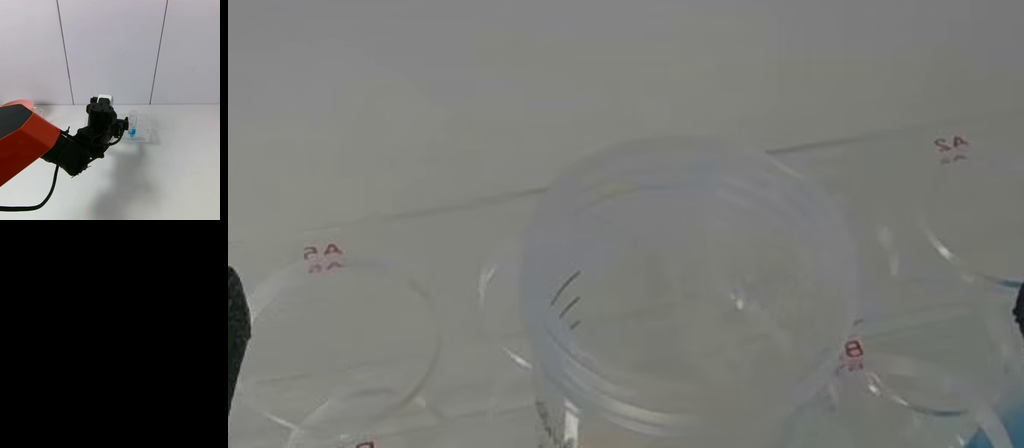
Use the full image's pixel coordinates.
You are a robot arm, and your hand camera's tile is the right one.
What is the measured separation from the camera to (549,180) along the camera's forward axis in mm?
263

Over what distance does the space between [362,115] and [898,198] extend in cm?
14.8

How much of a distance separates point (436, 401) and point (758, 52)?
15.1 cm

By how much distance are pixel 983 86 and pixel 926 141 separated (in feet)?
0.108

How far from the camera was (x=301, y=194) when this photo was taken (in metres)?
0.253

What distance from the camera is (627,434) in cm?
9.6

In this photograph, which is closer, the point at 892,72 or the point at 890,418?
the point at 890,418

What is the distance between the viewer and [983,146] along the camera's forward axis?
28.6 centimetres

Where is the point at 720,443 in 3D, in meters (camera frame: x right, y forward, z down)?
(0.009, 0.097, 0.022)

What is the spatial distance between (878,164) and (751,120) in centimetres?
3.7

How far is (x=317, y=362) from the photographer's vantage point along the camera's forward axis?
0.723 ft

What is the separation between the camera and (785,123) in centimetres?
28.5

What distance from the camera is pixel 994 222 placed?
10.54 inches

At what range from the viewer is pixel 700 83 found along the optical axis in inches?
11.54

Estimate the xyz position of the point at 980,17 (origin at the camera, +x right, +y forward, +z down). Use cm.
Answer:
(11.1, 32.4, -6.4)

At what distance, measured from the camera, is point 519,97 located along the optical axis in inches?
11.14

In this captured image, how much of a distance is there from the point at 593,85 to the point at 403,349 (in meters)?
0.103

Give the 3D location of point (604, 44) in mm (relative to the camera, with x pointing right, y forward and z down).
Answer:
(-7, 300, -53)

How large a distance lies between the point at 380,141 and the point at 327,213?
0.028 meters
